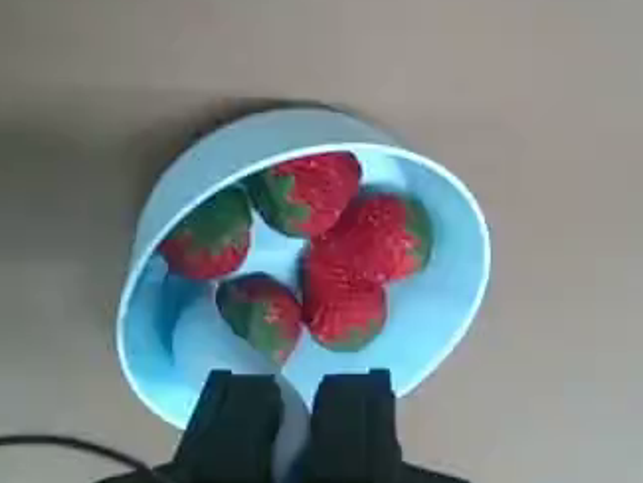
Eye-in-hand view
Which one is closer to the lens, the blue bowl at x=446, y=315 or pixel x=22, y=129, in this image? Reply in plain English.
In this photo, of the blue bowl at x=446, y=315 and pixel x=22, y=129, the one closer to the camera is pixel x=22, y=129.

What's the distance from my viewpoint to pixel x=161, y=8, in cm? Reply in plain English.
The camera's distance to pixel x=161, y=8 comes out to 21.7 centimeters.

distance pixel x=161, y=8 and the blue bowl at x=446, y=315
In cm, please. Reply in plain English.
The distance separating pixel x=161, y=8 and the blue bowl at x=446, y=315 is roughly 14.0 centimeters.

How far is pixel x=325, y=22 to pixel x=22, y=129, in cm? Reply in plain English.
The estimated distance from pixel x=22, y=129 to pixel x=325, y=22 is 9.7 centimeters.

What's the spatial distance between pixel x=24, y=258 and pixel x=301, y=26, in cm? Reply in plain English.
The vector from pixel x=24, y=258 to pixel x=301, y=26 has a length of 11.5 centimeters.

